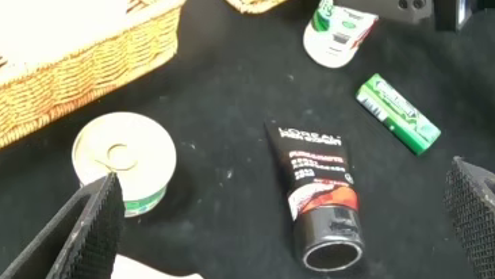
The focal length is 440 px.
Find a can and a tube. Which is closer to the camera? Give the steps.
Can: pixel (123, 144), depth ≈ 28.9 cm
Tube: pixel (309, 151), depth ≈ 34.5 cm
Compare the depths: 28.9 < 34.5
Answer: can
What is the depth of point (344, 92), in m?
0.410
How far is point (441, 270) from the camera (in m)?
0.354
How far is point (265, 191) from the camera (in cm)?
34.3
